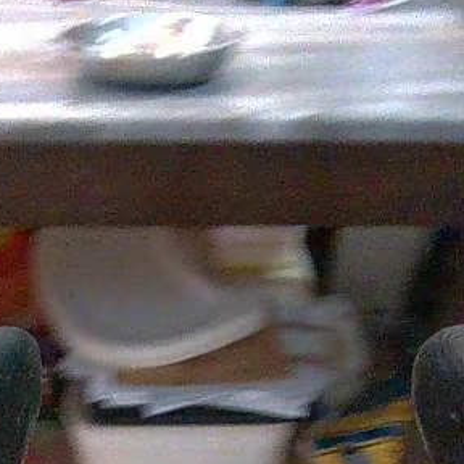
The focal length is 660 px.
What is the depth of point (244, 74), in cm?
47.7
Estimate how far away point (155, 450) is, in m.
0.896
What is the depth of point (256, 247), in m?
1.020
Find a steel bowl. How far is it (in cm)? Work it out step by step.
Position in the image: (149, 45)
Edge pixels: (74, 51), (231, 51)
Size in the image = 231 - 74 = 157 px
Physical size ≈ 11.0 cm
Distance = focal length × physical size / size in the image = 660 × 11.0 / 157 = 46.2 cm
